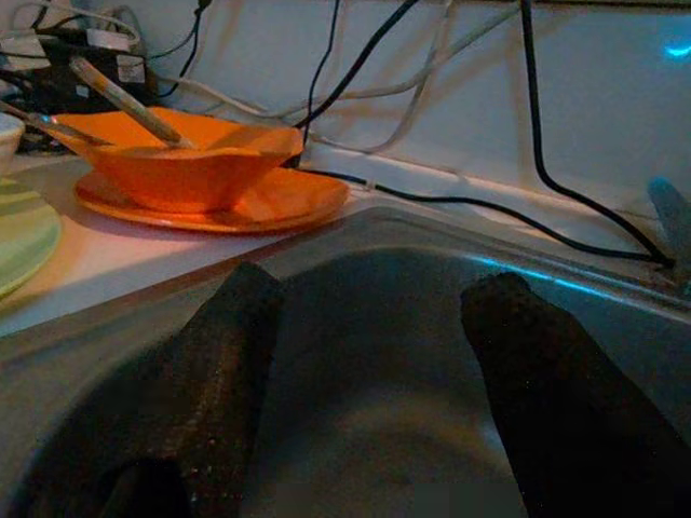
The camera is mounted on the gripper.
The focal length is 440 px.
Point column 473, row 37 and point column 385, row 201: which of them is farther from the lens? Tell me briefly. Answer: point column 385, row 201
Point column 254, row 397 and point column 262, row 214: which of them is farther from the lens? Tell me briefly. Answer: point column 262, row 214
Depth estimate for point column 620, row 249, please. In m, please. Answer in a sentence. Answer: I'd say 0.371 m.
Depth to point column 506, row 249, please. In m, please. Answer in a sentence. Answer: It's 0.362 m away.
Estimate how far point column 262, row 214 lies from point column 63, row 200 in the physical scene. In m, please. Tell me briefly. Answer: 0.151 m
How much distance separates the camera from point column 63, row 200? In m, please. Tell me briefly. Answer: Roughly 0.331 m from the viewpoint.
